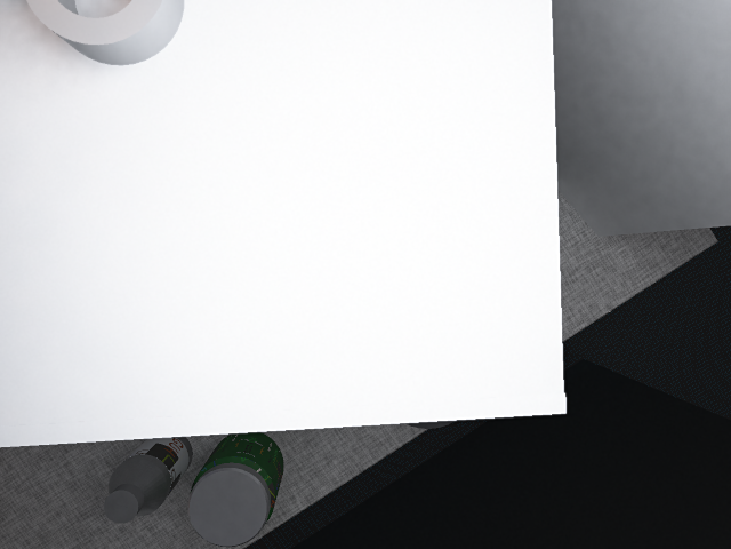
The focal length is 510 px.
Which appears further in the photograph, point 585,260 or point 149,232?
point 585,260

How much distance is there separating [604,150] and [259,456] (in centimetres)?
43.3

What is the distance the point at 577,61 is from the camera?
0.39m

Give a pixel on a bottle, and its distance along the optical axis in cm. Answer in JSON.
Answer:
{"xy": [146, 478], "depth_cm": 47.2}

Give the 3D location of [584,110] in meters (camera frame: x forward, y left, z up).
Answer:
(0.427, -0.184, 0.138)

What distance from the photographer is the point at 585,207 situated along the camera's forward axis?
55.4 centimetres

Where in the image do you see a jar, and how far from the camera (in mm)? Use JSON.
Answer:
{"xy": [237, 490], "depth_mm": 471}

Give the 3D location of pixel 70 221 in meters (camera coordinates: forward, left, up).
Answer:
(0.196, 0.114, 0.020)

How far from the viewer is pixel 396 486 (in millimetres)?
1275

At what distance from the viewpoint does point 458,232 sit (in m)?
0.20

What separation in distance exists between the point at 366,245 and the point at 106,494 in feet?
1.74

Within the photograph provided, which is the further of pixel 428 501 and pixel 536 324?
pixel 428 501

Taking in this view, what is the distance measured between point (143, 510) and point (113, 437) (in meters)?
0.33

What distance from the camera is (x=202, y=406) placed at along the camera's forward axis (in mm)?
200

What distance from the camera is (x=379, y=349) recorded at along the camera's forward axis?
0.666 ft

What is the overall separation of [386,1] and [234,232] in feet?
0.35

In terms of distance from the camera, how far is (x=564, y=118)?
45.9cm

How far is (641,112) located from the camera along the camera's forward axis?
1.221ft

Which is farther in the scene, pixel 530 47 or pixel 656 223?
pixel 656 223
